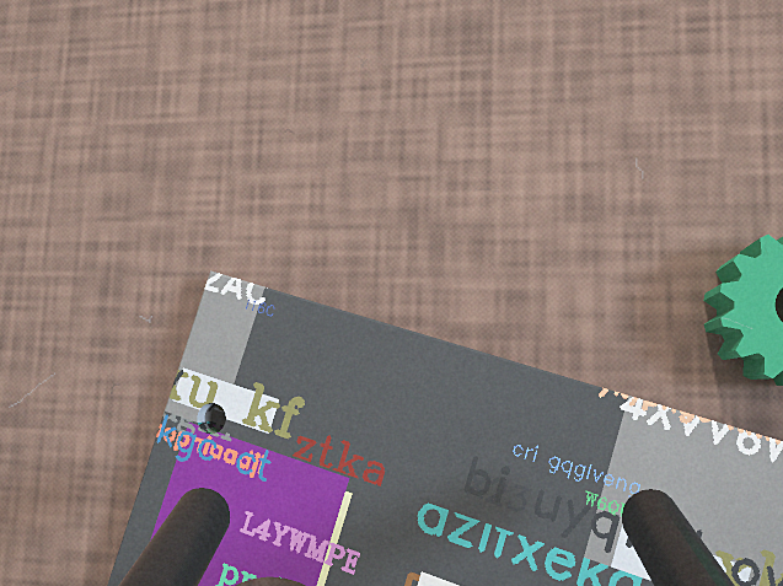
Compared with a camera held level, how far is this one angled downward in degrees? 76 degrees
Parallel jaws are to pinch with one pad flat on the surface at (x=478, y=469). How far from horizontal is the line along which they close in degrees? 90 degrees
